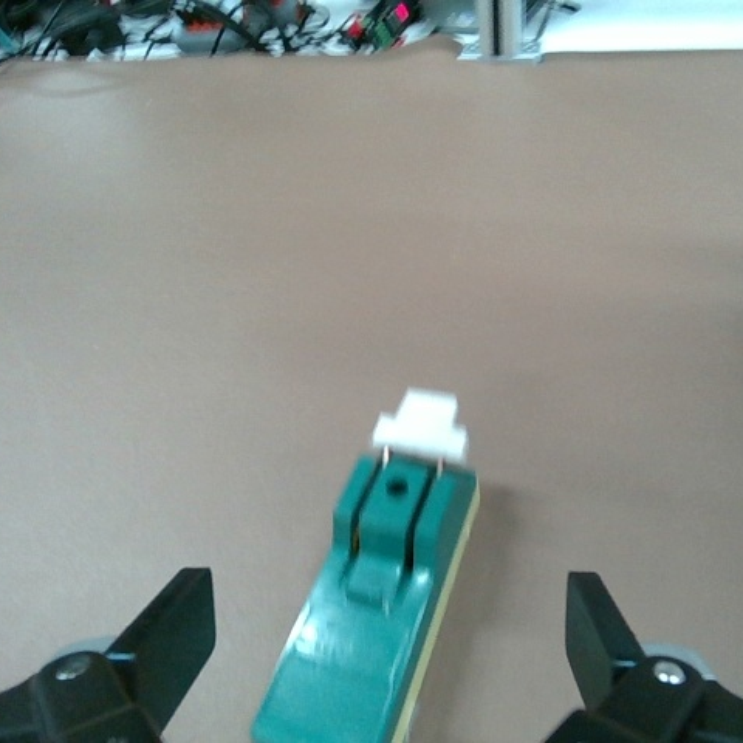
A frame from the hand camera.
> Would the hand remain short of the switch at pixel [376, 629] following a 2 cm forward move along its axis?
a. Yes
b. No
a.
> Gripper-frame vertical error to the switch at pixel [376, 629]?
a. up by 2.7 cm
b. down by 2.7 cm
b.
> How far apart sideways are the gripper tips and the switch at pixel [376, 629], and in what direction in cm?
Left by 0.7 cm.
